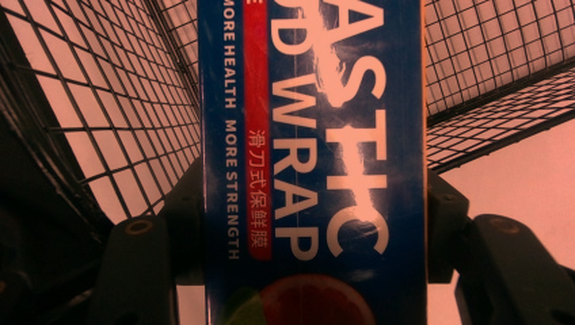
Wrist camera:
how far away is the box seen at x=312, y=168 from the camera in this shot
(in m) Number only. 0.070
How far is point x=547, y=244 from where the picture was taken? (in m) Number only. 0.234
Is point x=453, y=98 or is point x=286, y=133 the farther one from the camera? point x=453, y=98
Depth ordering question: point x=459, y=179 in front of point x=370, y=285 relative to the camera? no
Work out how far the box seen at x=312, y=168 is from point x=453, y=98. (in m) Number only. 0.194
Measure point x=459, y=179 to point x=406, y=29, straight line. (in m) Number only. 0.194
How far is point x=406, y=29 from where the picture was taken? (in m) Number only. 0.068
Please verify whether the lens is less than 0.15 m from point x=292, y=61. yes
